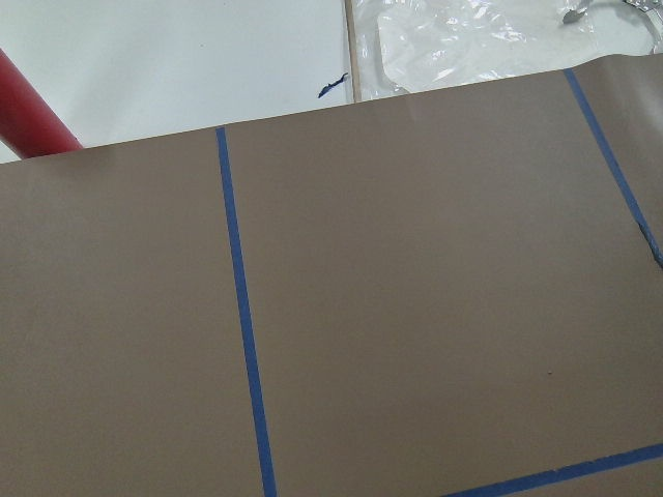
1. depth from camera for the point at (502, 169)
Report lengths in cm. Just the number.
50.6
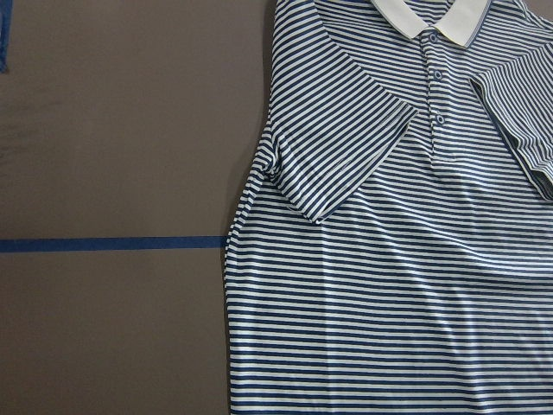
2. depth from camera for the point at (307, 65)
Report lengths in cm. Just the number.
40.0
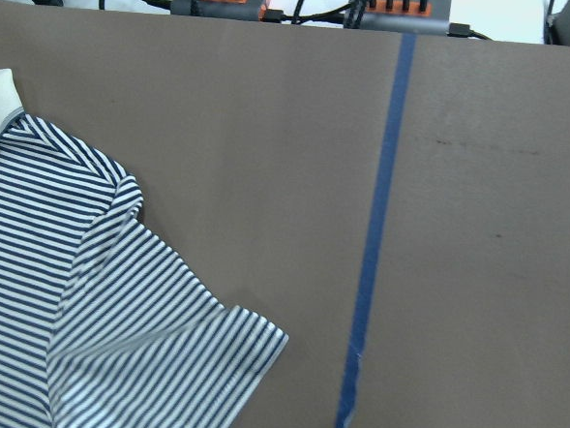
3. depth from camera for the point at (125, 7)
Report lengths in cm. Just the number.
48.5
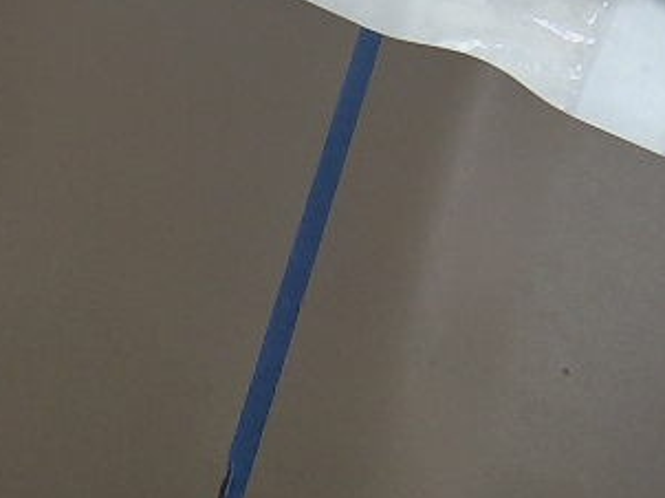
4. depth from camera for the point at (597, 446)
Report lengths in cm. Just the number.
42.2
